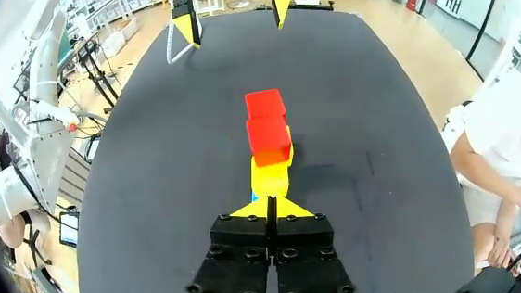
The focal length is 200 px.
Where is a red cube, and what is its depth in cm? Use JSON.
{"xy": [270, 142], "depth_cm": 14.5}
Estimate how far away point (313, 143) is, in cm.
28.0
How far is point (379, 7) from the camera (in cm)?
267.6
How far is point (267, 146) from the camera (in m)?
0.14
